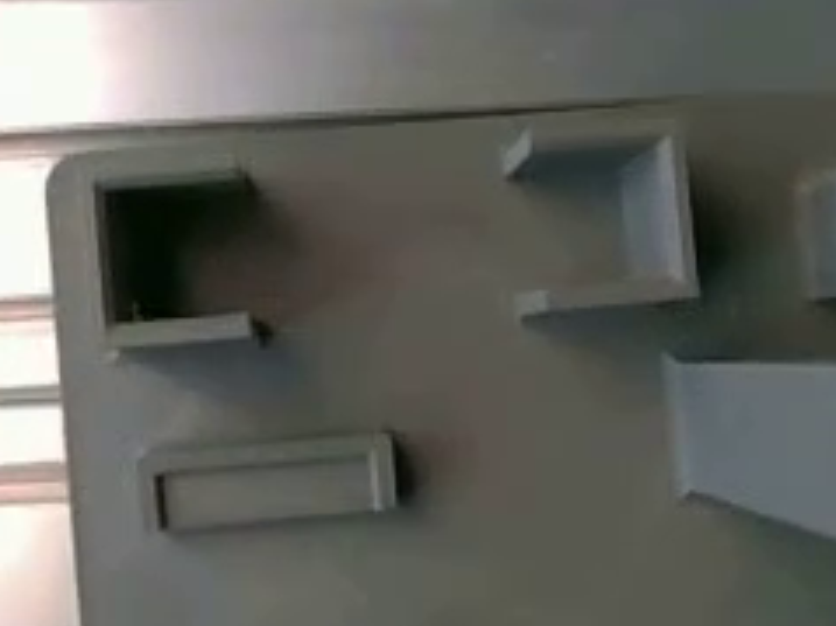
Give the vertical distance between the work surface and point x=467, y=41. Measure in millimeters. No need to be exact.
Roughly 0 millimeters.

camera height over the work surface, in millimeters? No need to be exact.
Roughly 331 millimeters.

